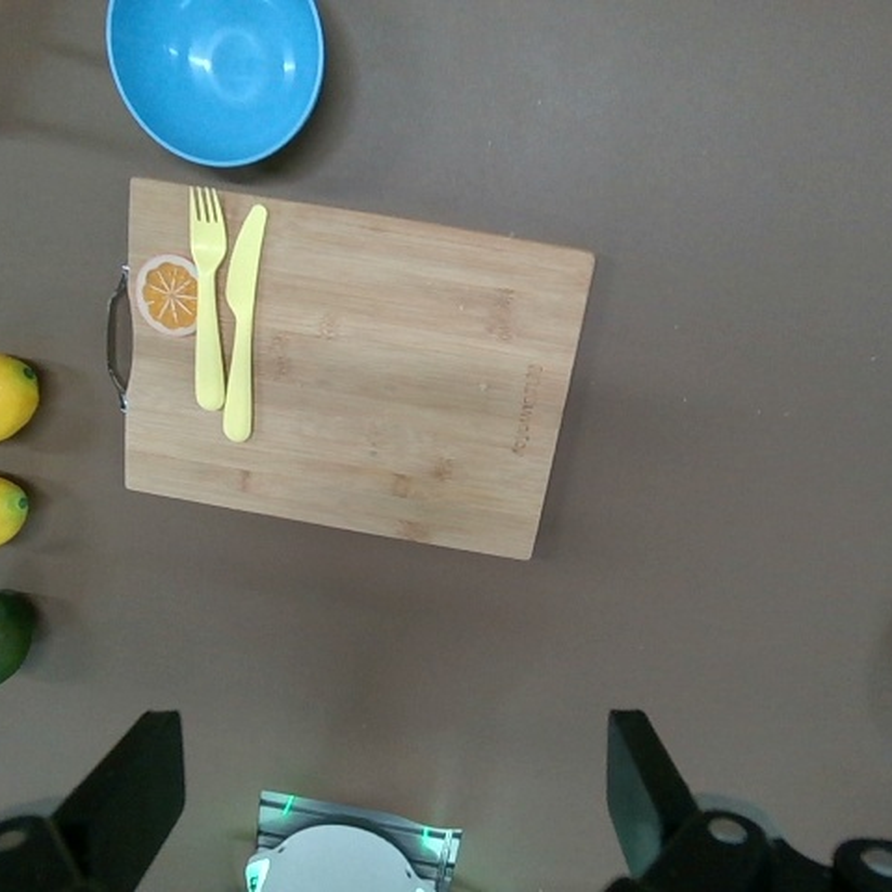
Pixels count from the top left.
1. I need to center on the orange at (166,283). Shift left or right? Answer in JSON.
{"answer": "left"}
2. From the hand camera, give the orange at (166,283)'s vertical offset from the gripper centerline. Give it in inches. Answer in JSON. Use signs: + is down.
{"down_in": -6}
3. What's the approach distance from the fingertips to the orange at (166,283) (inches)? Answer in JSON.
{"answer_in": 14}
